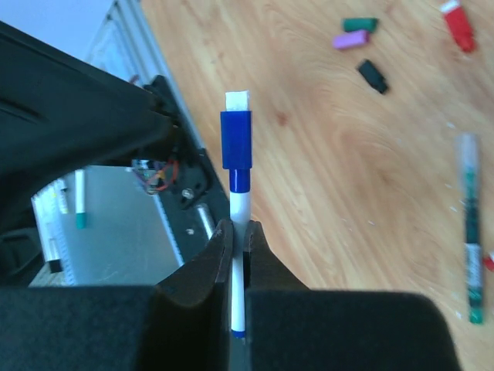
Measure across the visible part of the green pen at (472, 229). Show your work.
Physical span ≈ 14.1 cm
Opposite edges: (467, 133), (478, 324)
Apparent span = sqrt((478 - 467)^2 + (324 - 133)^2) = 191 px
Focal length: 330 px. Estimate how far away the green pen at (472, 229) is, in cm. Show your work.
Distance from the camera = focal length * physical span / apparent span = 330 * 14.1 / 191 = 24.4 cm
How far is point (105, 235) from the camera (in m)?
0.601
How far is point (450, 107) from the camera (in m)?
0.259
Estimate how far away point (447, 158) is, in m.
0.260
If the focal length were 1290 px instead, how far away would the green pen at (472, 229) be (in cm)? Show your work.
Distance from the camera = focal length * physical span / apparent span = 1290 * 14.1 / 191 = 95.2 cm
